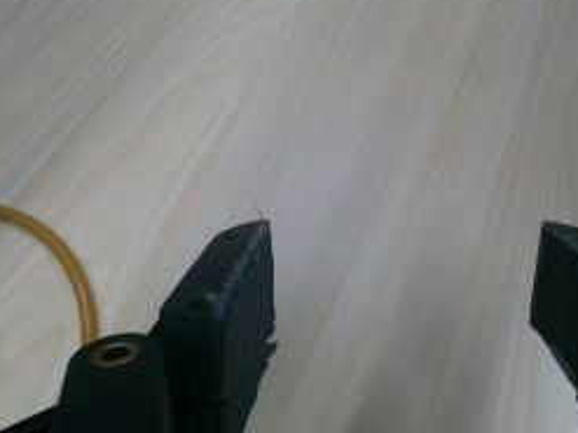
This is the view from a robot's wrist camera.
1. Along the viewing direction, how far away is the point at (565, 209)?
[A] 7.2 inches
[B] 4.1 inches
[A]
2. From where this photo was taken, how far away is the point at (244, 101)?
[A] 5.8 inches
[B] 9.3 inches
[B]
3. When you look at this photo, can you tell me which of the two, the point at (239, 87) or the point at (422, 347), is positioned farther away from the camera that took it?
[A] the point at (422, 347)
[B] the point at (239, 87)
[B]
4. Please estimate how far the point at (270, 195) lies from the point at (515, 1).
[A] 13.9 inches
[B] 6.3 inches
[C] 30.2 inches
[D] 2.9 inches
[B]
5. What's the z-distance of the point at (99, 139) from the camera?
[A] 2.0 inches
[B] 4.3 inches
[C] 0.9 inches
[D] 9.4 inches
[D]
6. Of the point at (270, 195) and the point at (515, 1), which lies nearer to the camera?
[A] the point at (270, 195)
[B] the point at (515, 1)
[A]
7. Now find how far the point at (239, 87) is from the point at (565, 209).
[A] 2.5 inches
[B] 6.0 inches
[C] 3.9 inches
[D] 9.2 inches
[B]
